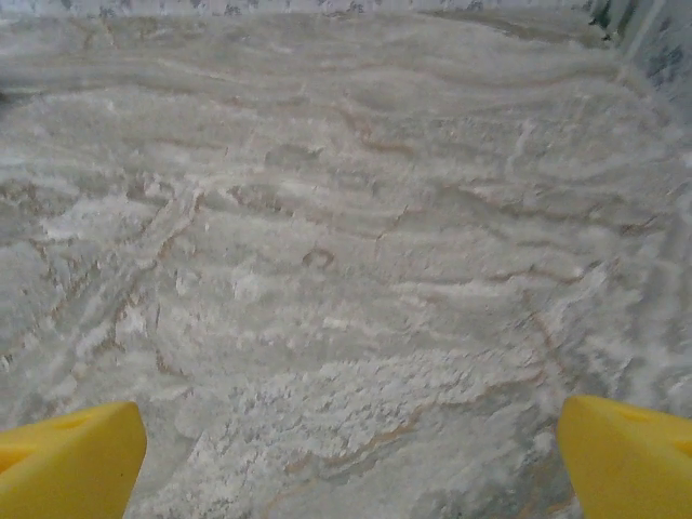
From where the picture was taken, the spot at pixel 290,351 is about 17.5 cm away.
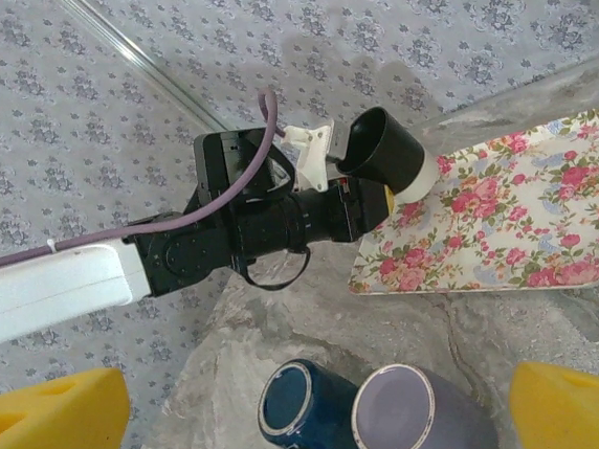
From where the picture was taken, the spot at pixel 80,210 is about 74.9 cm away.
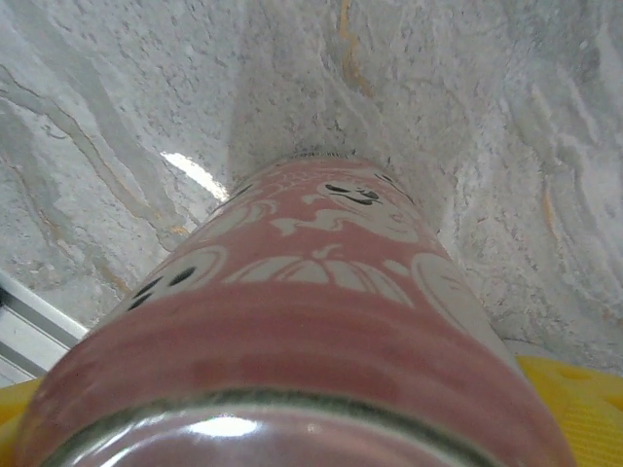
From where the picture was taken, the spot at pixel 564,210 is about 14.8 cm away.
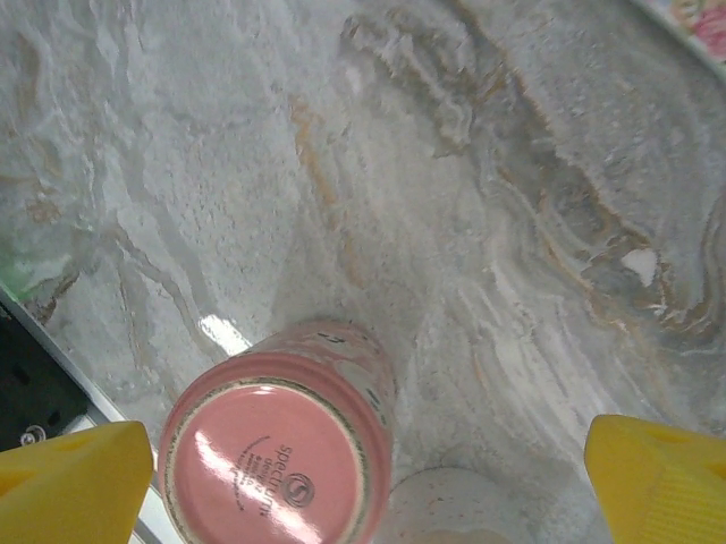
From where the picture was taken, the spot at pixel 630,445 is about 7.9 cm away.
